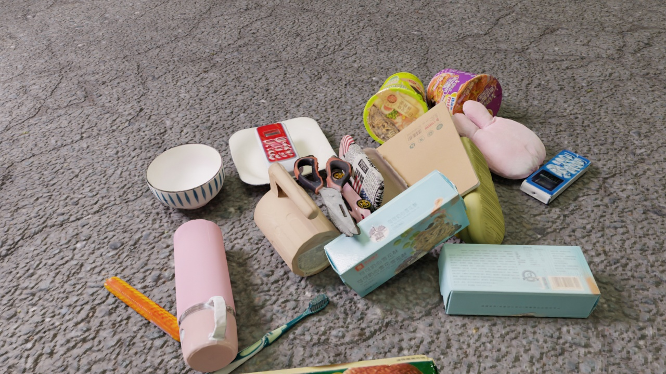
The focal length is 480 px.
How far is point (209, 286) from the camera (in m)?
0.541
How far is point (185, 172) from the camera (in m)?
0.711
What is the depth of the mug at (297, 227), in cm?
63.1
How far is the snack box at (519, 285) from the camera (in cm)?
58.5
